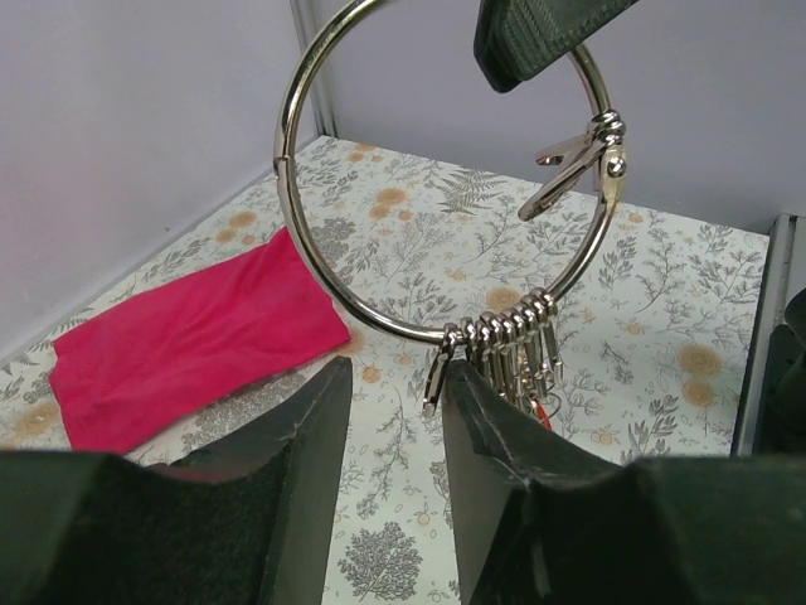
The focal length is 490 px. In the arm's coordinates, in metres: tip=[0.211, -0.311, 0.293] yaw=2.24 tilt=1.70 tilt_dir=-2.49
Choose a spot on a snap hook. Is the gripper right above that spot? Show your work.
Snap hook: at (573, 158)
Where the gripper would land: below the picture
Error right in the picture: about 0.051 m
Error up in the picture: about 0.024 m
Picture right, in the arm's axes = (cos(yaw), sin(yaw)) = (cos(2.24), sin(2.24)) = (-0.620, 0.784)
Picture up, in the arm's axes = (-sin(yaw), cos(yaw)) = (-0.784, -0.620)
Move = error right * picture right + error up * picture up = 0.051 * (-0.620, 0.784) + 0.024 * (-0.784, -0.620) = (-0.050, 0.025) m
Target = tip + move = (0.211, -0.311) + (-0.050, 0.025) = (0.161, -0.286) m
Distance to move = sqrt((-0.050)^2 + 0.025^2) = 0.056 m
Lined up (within 0.02 m)? 0.056 >= 0.02, so no
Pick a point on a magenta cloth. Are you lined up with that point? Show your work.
Magenta cloth: at (189, 347)
Where the gripper would land: below the picture
Error right in the picture: about -0.242 m
Error up in the picture: about 0.259 m
Picture right, in the arm's axes = (cos(yaw), sin(yaw)) = (cos(2.24), sin(2.24)) = (-0.620, 0.784)
Picture up, in the arm's axes = (-sin(yaw), cos(yaw)) = (-0.784, -0.620)
Move = error right * picture right + error up * picture up = -0.242 * (-0.620, 0.784) + 0.259 * (-0.784, -0.620) = (-0.053, -0.350) m
Target = tip + move = (0.211, -0.311) + (-0.053, -0.350) = (0.158, -0.661) m
Distance to move = sqrt((-0.053)^2 + (-0.350)^2) = 0.354 m
Lined up (within 0.02 m)? 0.354 >= 0.02, so no
